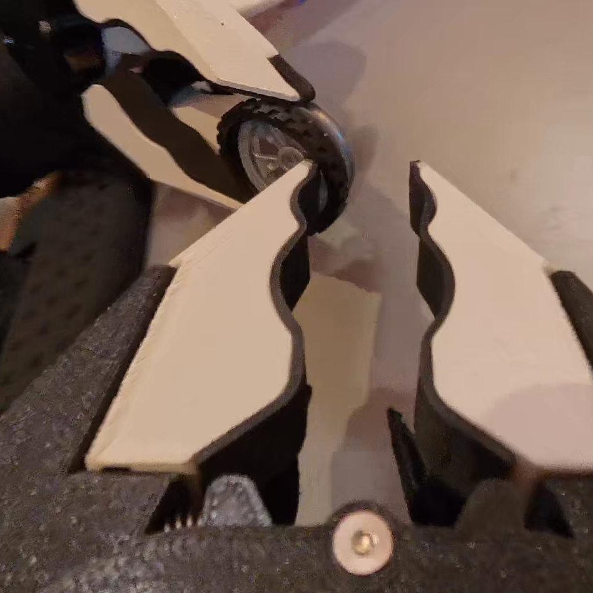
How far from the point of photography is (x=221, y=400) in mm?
75

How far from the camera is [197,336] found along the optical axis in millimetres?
84

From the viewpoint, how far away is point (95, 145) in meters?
0.412

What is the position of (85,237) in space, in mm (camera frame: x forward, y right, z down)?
(349, -135, -43)

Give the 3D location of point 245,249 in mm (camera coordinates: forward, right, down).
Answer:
(101, -9, -10)

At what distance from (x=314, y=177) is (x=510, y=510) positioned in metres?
0.087

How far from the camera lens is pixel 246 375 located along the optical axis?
0.078 meters

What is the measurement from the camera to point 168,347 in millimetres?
83

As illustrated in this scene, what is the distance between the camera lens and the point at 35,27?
192mm

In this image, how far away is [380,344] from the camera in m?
0.203

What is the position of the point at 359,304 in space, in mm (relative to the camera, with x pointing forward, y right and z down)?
(218, 29, 2)

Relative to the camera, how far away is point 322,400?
209 millimetres

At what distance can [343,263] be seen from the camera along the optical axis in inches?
9.19
